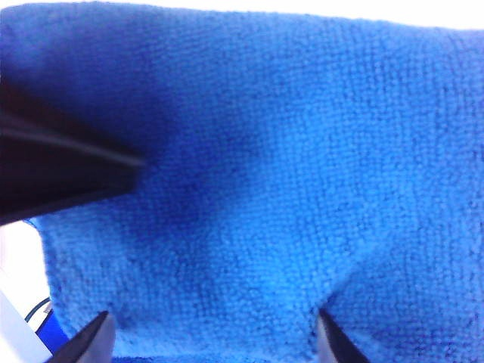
Measured from the fingertips, the fuzzy blue rag is 5 centimeters away.
